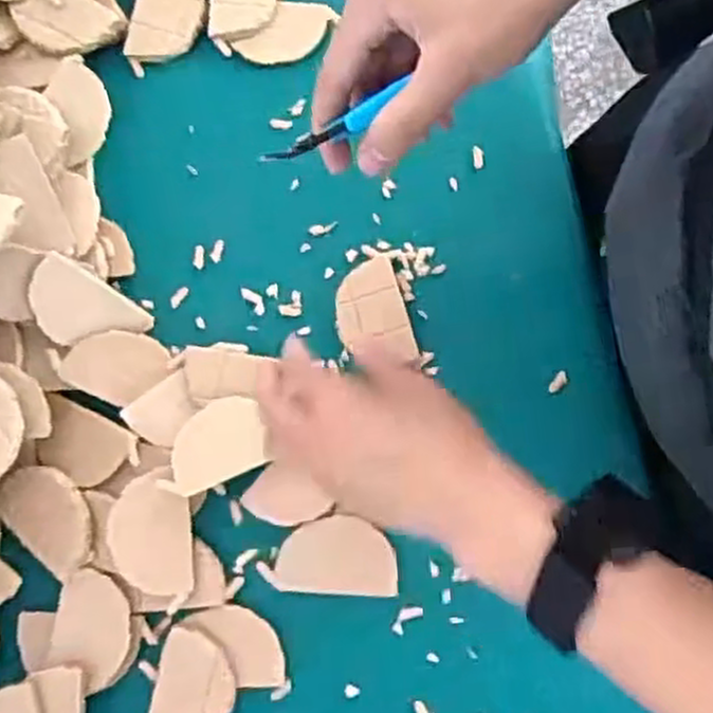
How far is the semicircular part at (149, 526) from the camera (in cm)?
46.7
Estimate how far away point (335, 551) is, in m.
0.48
